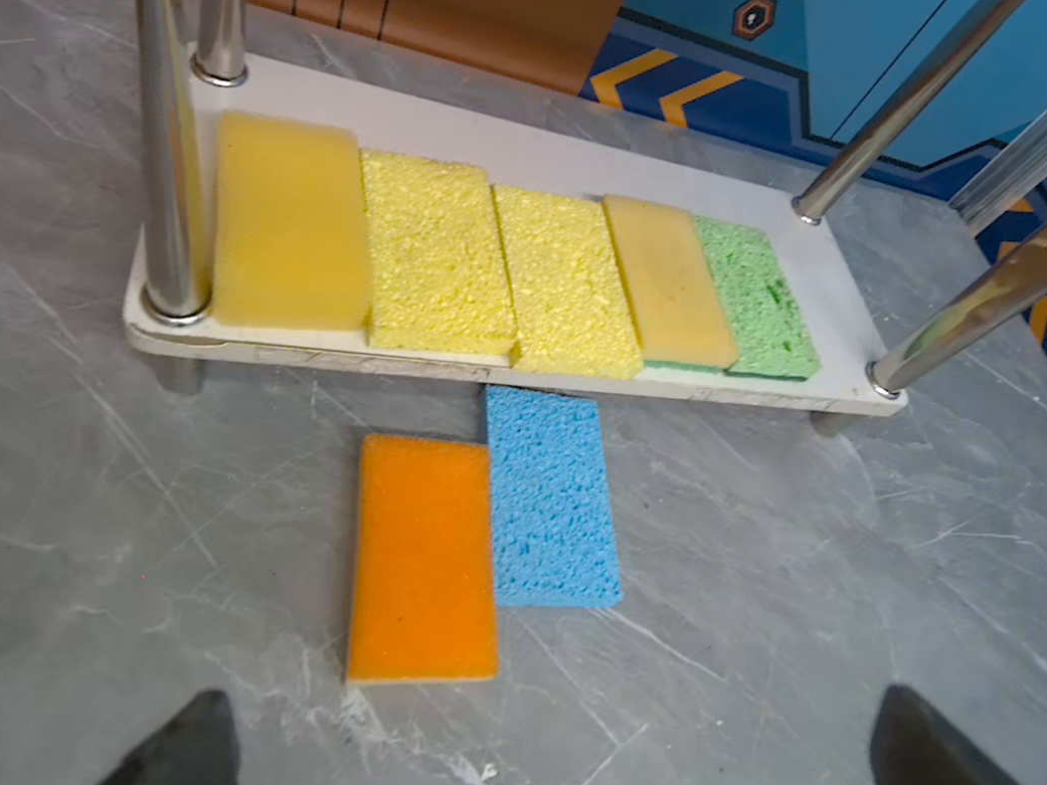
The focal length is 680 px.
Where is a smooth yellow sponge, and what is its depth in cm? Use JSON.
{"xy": [679, 317], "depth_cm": 41.4}
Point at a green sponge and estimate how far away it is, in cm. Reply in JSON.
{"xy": [759, 305], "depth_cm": 45.6}
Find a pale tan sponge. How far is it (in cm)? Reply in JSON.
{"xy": [291, 224], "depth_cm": 32.7}
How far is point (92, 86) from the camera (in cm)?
43.5
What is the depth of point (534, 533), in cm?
37.7
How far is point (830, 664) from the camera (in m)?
0.428
